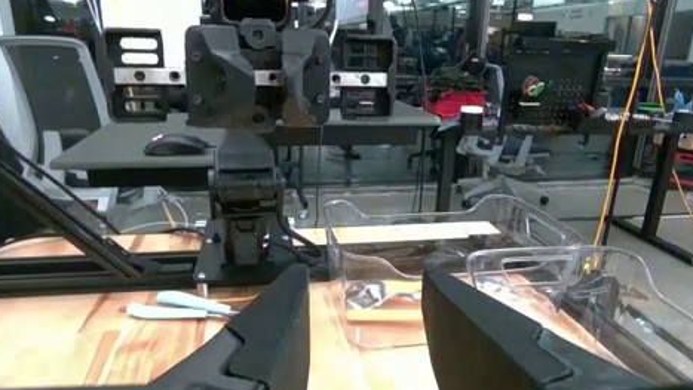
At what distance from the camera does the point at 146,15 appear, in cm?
About 278.6 cm from the camera.
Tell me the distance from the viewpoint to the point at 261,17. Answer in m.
Somewhere near 0.322 m.
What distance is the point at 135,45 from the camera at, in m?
It's about 0.299 m away.
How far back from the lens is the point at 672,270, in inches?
103.7 in from the camera.
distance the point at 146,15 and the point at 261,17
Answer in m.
Just about 2.866 m.
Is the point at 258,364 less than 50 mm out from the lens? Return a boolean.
False
